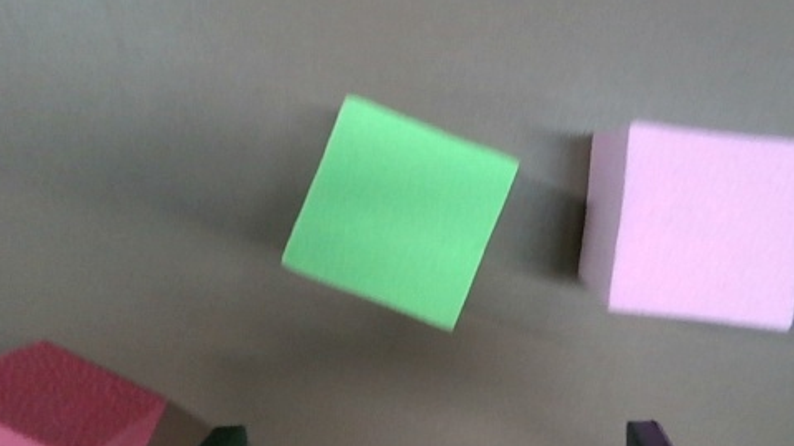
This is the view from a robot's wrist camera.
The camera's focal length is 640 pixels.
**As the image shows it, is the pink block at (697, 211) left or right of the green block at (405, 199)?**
Right

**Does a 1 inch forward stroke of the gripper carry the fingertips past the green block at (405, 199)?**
No

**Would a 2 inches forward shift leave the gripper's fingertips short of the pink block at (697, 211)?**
No

